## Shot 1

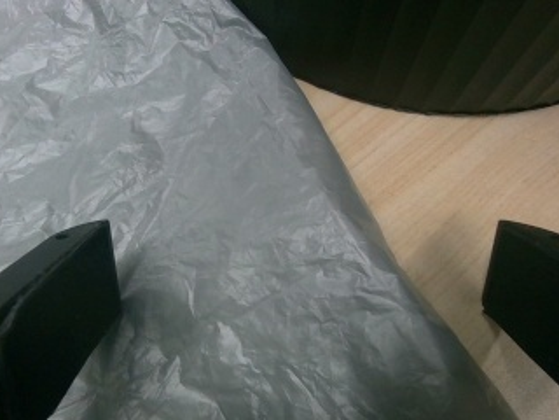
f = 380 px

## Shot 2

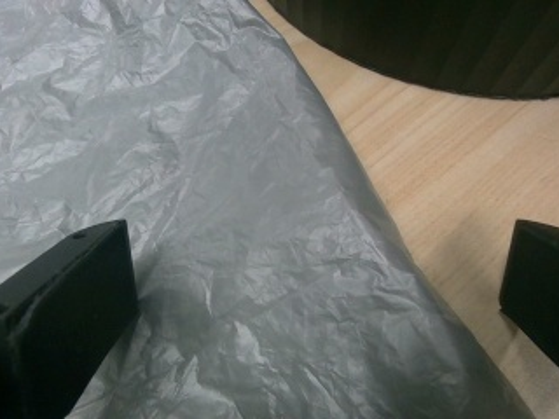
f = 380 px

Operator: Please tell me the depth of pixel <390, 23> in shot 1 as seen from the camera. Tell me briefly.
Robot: Depth: 10.7 cm.
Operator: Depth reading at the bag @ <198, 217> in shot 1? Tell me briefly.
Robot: Estimated at 11.1 cm.
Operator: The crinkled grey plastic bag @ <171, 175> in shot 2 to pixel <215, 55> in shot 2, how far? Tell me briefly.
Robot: Looks like 5.3 cm.
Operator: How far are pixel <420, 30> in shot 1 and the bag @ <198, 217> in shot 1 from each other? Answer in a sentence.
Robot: The distance is about 8.2 cm.
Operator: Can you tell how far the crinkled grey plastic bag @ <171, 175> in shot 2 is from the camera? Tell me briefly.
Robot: About 11.8 cm from the camera.
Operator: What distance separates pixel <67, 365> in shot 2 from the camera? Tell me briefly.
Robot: 6.4 cm, roughly.
